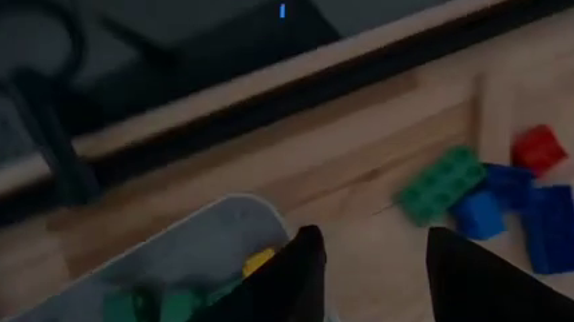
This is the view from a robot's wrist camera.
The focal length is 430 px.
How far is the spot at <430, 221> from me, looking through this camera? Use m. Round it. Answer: 0.30 m
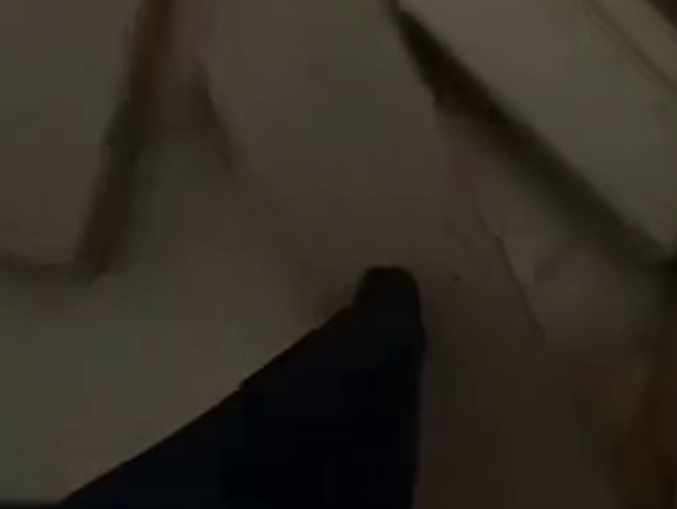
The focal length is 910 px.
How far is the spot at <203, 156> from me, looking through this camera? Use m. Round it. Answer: 0.12 m
